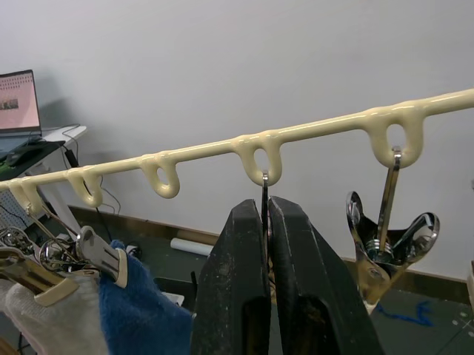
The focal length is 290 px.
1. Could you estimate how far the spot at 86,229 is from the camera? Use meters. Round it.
0.16 meters
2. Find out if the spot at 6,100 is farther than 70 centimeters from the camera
yes
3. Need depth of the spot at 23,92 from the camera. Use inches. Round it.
39 inches
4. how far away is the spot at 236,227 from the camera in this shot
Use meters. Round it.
0.08 meters
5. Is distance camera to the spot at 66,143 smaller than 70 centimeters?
no
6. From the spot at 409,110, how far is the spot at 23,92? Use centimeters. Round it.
123 centimeters
